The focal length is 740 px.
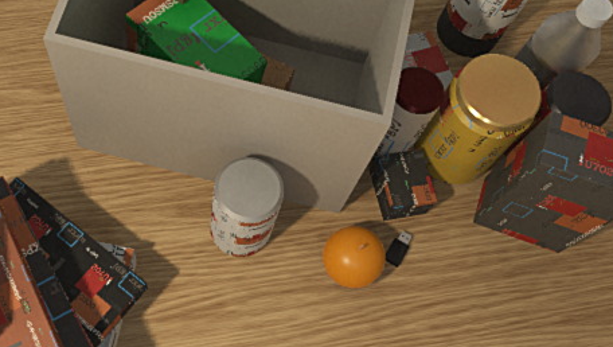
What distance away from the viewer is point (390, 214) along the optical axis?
2.658 feet

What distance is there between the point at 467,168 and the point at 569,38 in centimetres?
16.2

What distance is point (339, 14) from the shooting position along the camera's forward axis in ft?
2.691

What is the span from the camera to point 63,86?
68.0 centimetres

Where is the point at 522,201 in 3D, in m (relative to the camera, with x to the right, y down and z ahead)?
(0.212, 0.028, 0.765)

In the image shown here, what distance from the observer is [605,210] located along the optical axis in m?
0.731

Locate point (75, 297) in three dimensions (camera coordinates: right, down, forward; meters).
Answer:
(-0.215, 0.116, 0.669)

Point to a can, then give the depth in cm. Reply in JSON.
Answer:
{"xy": [245, 206], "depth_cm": 68.1}

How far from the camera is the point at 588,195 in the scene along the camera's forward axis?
71.7cm

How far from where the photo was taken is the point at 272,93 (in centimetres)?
61.9

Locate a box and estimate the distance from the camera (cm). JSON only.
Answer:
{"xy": [565, 183], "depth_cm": 71.0}

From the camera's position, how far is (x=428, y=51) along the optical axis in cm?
89.0

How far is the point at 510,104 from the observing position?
737mm

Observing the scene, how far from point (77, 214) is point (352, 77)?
1.174 feet
